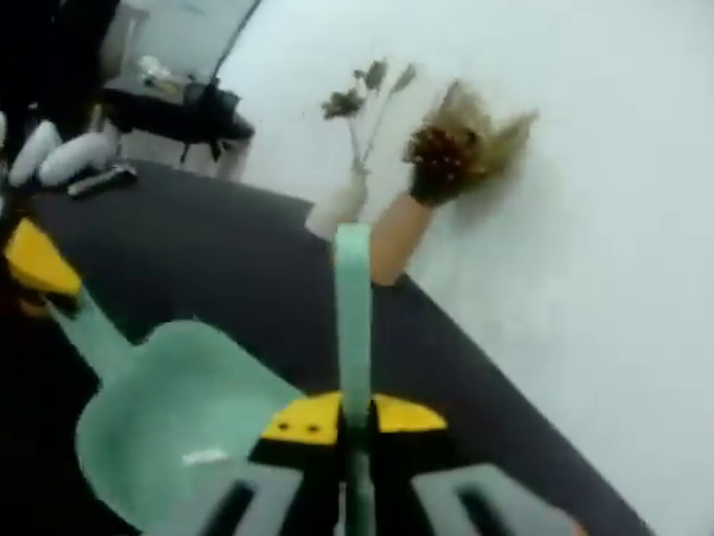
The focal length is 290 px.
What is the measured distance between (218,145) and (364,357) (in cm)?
121.2

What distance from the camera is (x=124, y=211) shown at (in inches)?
9.84

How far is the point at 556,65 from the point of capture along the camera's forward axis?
343 mm

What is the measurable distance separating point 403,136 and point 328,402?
600 millimetres

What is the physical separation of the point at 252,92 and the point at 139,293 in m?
1.299

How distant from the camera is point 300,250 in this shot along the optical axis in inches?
16.29

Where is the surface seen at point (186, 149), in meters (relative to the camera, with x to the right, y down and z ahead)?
(-1.298, -0.889, 1.813)

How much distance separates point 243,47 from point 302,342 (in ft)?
6.325

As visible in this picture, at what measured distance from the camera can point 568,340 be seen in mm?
356

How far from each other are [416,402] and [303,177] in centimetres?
70.6

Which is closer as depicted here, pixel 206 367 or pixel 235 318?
pixel 206 367

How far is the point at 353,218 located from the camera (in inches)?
19.16

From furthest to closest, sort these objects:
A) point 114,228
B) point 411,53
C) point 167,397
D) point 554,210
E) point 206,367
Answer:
point 411,53
point 554,210
point 114,228
point 206,367
point 167,397

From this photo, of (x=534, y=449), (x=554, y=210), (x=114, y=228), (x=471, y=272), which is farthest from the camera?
(x=471, y=272)

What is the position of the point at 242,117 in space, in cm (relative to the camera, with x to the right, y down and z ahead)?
(-51.9, -67.3, 111.6)

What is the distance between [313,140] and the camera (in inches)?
31.16

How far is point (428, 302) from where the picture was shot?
505 millimetres

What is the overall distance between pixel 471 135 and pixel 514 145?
0.239 ft

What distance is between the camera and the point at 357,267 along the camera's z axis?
79mm

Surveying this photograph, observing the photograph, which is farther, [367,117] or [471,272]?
[367,117]

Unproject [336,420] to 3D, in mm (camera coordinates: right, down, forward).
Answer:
(-7, 49, 85)

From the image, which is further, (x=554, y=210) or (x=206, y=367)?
(x=554, y=210)

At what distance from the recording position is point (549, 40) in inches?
13.40
